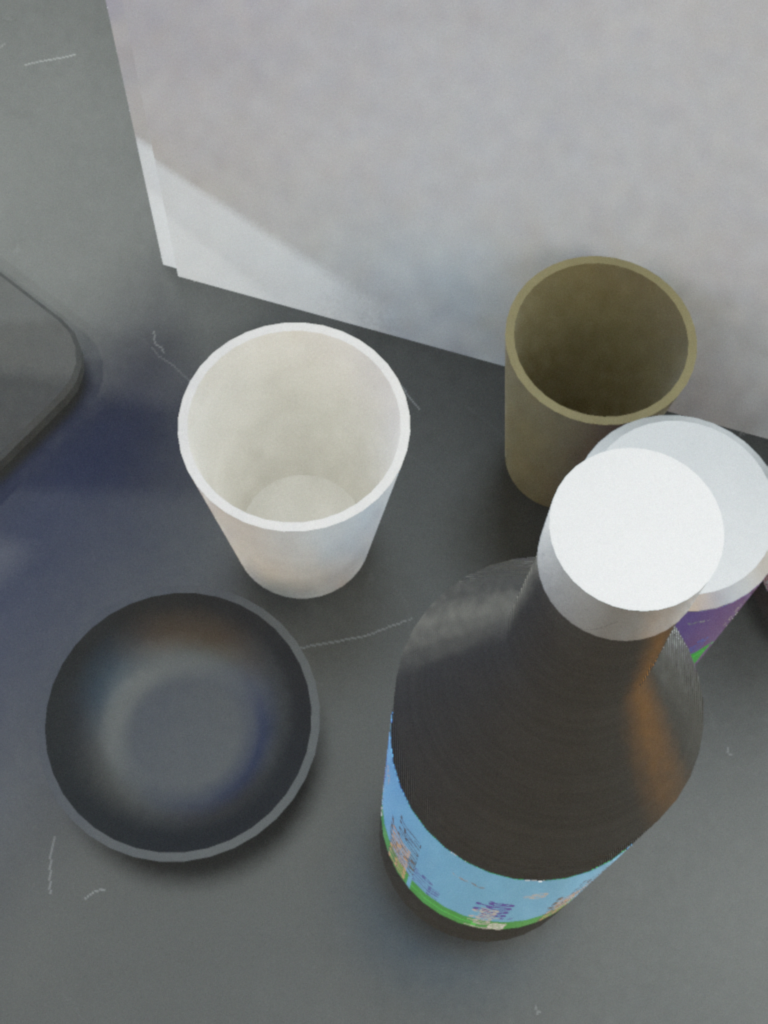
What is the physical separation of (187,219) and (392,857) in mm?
260

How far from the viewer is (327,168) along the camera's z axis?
20.02 inches

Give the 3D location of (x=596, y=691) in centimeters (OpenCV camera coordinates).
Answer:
(4.2, 3.6, 28.6)

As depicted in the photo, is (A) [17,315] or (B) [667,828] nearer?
(B) [667,828]

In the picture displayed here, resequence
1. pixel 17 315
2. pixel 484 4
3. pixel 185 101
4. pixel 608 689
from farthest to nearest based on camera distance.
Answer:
pixel 17 315, pixel 185 101, pixel 484 4, pixel 608 689

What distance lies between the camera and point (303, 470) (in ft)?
1.870

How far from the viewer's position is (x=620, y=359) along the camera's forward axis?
54.6 centimetres

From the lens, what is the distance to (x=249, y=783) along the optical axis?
523 mm

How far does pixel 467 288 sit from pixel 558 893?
24.4 centimetres

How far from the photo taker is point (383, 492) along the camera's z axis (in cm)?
46.8

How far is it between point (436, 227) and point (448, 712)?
0.803 feet

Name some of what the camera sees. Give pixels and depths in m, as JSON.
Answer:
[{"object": "cup", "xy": [295, 451], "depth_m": 0.557}]

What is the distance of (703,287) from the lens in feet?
1.662

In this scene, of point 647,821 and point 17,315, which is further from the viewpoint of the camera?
point 17,315

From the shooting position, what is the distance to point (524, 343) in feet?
1.727

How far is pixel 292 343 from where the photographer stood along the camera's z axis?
496 millimetres

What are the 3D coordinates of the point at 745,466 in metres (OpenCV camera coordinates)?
(0.113, -0.014, 0.449)

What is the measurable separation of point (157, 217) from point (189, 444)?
14.7cm
